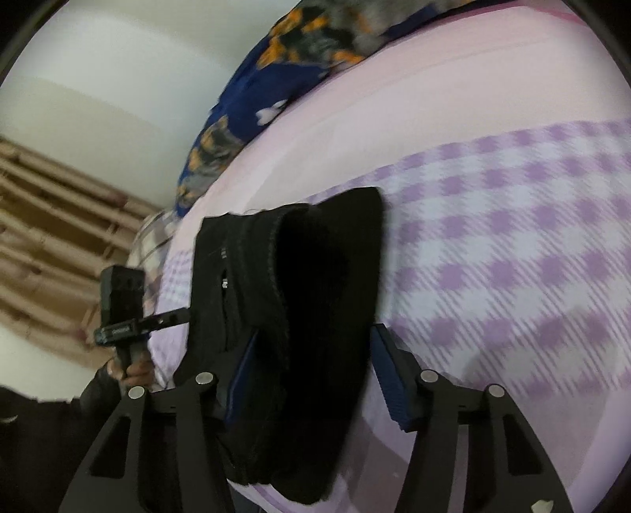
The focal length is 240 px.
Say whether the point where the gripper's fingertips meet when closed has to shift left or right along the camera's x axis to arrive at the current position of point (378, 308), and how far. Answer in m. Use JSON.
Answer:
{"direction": "right", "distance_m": 0.034}

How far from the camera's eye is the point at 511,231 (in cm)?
8.5

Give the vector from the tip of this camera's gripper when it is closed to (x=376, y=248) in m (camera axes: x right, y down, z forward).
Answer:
(0.034, -0.047, 0.005)

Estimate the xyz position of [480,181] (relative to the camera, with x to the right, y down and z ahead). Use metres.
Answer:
(0.090, -0.046, 0.103)

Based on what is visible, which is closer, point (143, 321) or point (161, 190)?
point (143, 321)

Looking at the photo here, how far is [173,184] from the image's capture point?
926 mm

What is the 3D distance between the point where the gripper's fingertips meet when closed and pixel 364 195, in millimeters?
87

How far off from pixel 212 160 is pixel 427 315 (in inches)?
22.54

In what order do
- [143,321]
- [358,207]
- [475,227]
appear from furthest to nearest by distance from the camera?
[143,321] → [358,207] → [475,227]

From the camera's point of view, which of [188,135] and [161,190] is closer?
[188,135]

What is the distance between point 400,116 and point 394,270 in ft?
0.448

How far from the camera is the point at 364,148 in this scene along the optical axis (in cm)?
18.7

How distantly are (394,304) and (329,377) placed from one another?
52 mm

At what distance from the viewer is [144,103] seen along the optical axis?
466 mm

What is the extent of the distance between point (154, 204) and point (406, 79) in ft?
4.627

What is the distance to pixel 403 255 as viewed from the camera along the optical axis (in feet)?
0.416

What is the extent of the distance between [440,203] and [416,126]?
0.078 metres

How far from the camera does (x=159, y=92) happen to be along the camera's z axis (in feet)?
1.434

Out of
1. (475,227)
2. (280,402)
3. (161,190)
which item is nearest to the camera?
(475,227)

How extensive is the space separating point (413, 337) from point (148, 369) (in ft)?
1.150

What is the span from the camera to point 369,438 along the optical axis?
100 mm

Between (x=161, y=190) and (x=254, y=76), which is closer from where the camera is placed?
(x=254, y=76)

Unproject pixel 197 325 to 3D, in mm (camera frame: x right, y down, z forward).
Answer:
(-125, 63, 235)

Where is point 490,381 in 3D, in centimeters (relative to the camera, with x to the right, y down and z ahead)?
(7.3, 4.8, 7.3)

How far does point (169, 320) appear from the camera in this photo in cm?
24.8

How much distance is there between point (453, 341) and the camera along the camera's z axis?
92 mm

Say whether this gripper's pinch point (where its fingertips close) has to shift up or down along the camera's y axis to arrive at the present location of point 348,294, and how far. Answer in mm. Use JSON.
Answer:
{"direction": "up", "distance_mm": 22}
